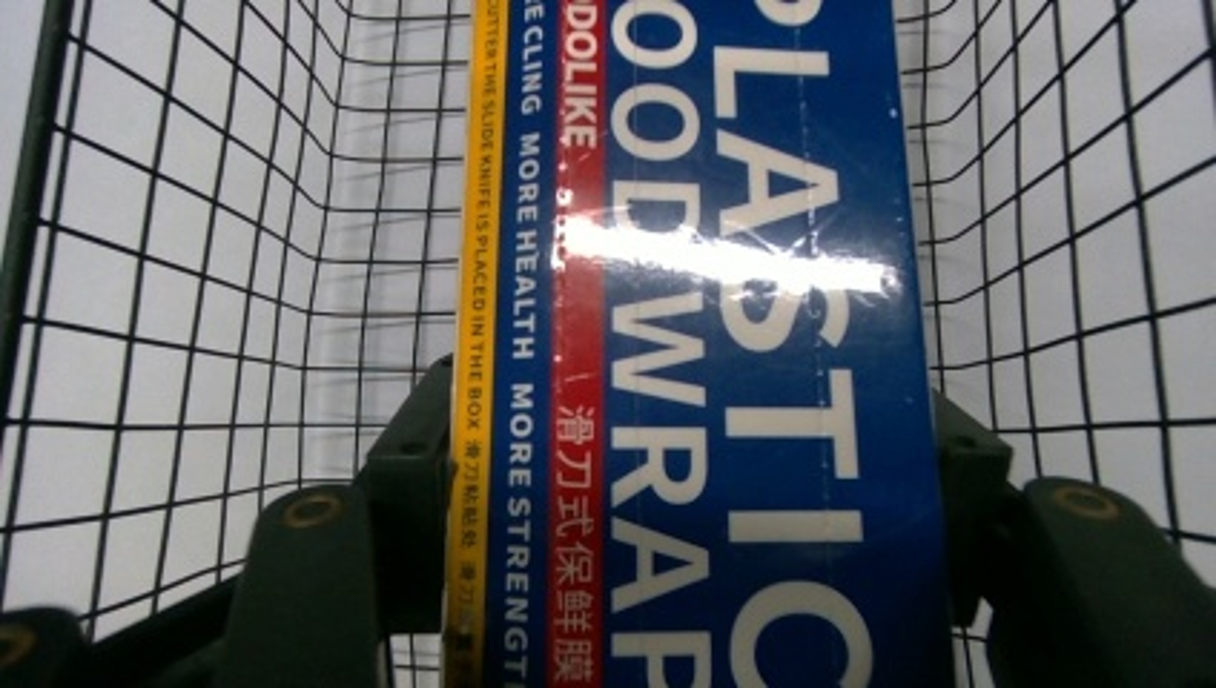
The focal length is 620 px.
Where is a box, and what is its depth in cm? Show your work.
Pixel: (695, 528)
Edge pixels: (460, 342), (922, 342)
Apparent size = 922 − 460 = 462 px
Physical size ≈ 4.5 cm
Distance from the camera = focal length × physical size / apparent size = 620 × 4.5 / 462 = 6.0 cm
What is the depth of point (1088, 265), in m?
0.128
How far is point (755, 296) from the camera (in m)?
0.061
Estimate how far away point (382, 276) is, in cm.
15.3
